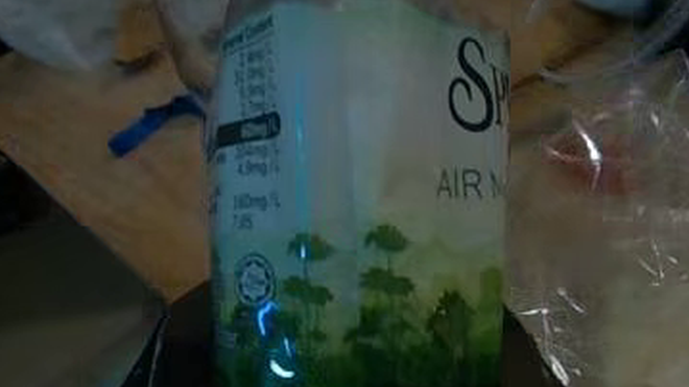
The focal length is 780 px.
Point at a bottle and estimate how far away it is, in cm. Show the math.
Position in the image: (361, 123)
Endpoints: (212, 192), (504, 199)
Size in pixels = √((504 − 212)² + (199 − 192)²) = 292 px
True size ≈ 2.7 cm
Distance = focal length × true size / size in pixels = 780 × 2.7 / 292 = 7.2 cm
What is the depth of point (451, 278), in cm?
6.9
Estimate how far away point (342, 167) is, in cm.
6.7
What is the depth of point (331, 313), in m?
0.067
